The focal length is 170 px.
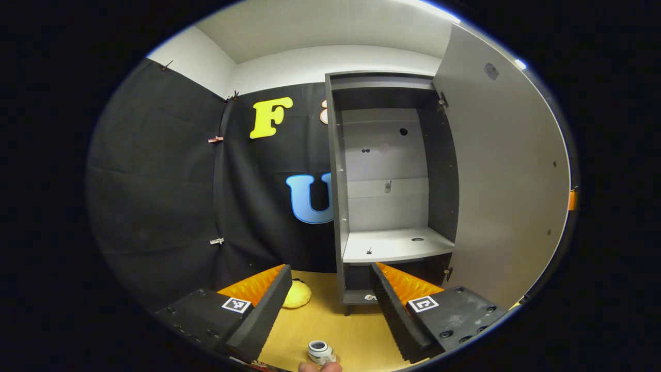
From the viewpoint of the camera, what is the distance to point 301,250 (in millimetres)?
898

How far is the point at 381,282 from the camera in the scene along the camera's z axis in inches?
4.18

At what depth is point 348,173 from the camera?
2.222 feet

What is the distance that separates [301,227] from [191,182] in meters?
0.719

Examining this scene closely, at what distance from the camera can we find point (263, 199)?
0.913m

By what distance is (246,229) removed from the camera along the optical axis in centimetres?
91.6

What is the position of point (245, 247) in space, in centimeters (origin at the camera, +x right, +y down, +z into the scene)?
(-55.2, 43.8, 91.4)

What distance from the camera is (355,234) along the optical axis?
0.643 meters

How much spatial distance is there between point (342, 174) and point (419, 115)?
504mm

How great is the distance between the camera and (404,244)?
484 millimetres

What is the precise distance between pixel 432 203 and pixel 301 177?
26.45 inches

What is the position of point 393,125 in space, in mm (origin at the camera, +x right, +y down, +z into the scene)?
(286, -318, 649)

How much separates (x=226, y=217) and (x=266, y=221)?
0.291 m

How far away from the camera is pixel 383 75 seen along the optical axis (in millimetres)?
415

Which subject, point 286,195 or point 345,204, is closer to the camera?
point 345,204

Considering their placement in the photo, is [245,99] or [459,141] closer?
[459,141]

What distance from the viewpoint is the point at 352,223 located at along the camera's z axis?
2.233 ft

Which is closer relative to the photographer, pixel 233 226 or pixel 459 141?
pixel 459 141

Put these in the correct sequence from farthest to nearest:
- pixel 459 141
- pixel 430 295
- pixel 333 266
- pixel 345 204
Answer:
pixel 333 266 → pixel 345 204 → pixel 459 141 → pixel 430 295

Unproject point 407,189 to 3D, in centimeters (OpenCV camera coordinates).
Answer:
(33.1, 0.6, 65.0)

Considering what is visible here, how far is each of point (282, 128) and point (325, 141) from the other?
28.5cm

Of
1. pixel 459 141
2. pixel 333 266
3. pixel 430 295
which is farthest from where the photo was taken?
pixel 333 266

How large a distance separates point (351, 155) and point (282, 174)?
16.97 inches
